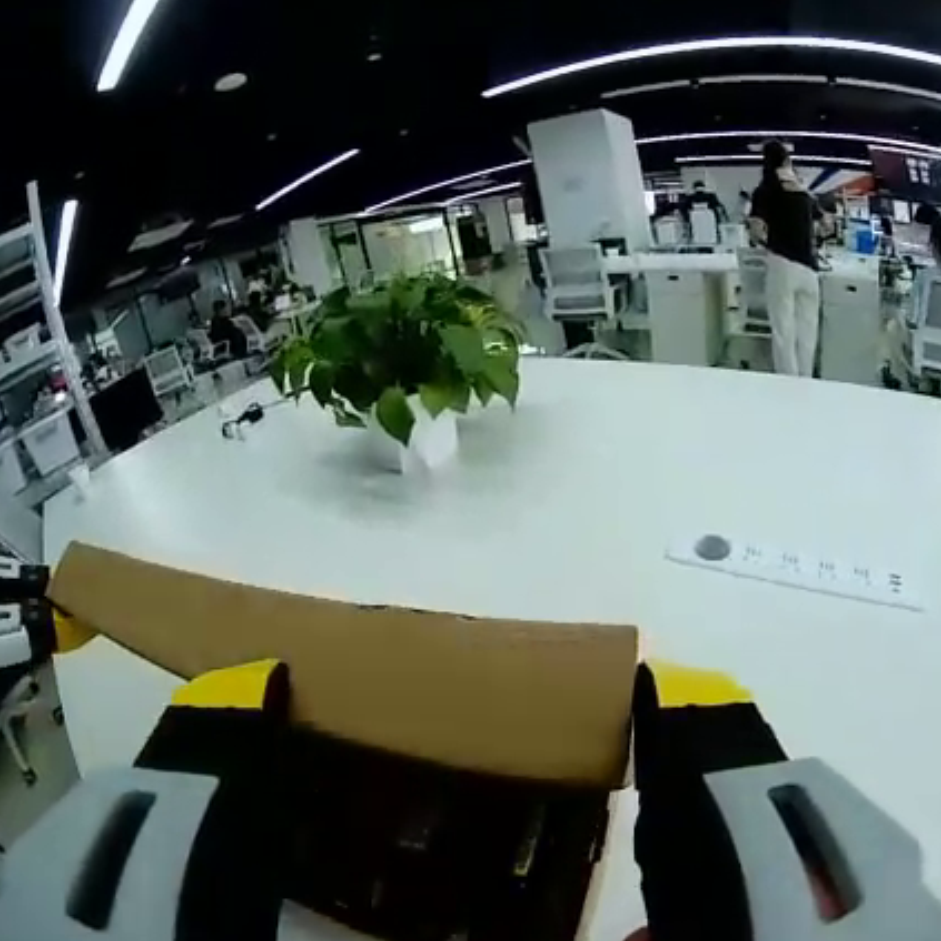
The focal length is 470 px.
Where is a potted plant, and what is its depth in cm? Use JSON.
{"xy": [399, 354], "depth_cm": 59.5}
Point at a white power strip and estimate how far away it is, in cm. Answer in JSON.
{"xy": [795, 570], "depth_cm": 36.4}
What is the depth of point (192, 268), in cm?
534.8
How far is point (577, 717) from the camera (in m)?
0.09
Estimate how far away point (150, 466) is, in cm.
110.3
